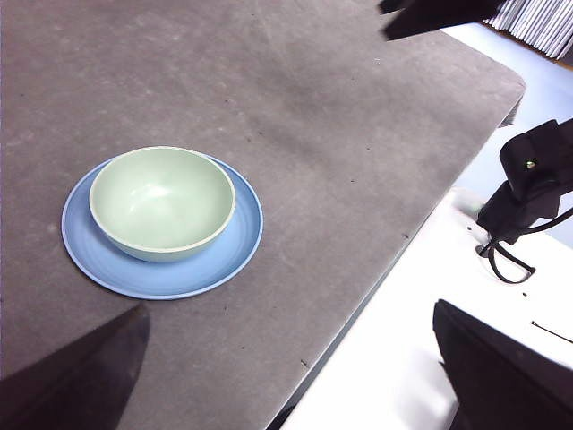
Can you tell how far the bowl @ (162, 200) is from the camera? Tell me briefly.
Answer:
About 46.2 cm.
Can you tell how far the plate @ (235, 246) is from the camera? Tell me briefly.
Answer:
About 44.3 cm.
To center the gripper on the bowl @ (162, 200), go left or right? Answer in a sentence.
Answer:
Pretty sure it's left.
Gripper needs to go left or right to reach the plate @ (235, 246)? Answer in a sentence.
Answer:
I'd say left.
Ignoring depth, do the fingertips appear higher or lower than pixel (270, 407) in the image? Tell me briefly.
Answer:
The fingertips are higher in the image.
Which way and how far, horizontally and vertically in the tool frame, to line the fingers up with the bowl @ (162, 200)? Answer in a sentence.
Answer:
The alignment correction needed for the bowl @ (162, 200) in the gripper's frame is 15.0 cm left and 7.5 cm down.
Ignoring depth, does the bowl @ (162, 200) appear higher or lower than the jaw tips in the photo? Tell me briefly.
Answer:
In the photo, the bowl @ (162, 200) appears higher than the jaw tips.
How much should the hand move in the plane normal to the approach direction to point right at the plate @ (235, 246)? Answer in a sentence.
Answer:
Move the gripper 6.5 cm left and 11.6 cm down.
